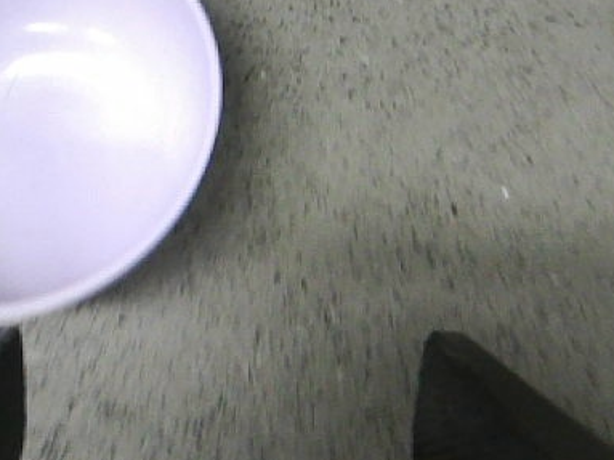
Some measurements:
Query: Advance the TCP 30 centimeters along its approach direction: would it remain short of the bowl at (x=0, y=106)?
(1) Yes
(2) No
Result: (2)
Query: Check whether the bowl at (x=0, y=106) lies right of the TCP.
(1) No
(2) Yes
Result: (1)
